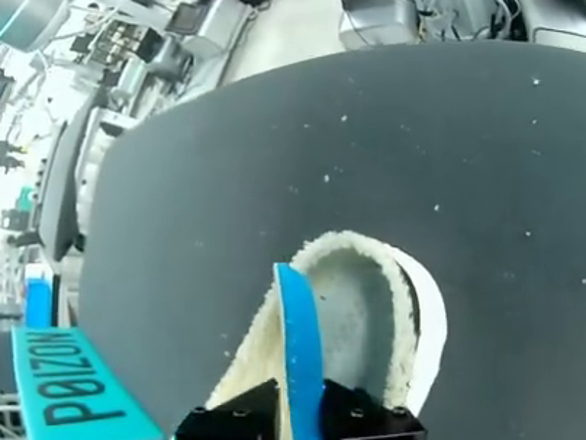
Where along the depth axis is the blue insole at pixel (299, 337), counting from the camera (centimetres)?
~10.6 centimetres.
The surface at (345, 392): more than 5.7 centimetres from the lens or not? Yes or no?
Yes.
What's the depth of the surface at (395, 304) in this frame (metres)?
~0.100 metres.
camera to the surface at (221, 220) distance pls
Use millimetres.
~247 millimetres.
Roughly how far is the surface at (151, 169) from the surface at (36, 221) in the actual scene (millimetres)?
~2916 millimetres.
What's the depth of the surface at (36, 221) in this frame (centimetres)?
~219.3 centimetres.
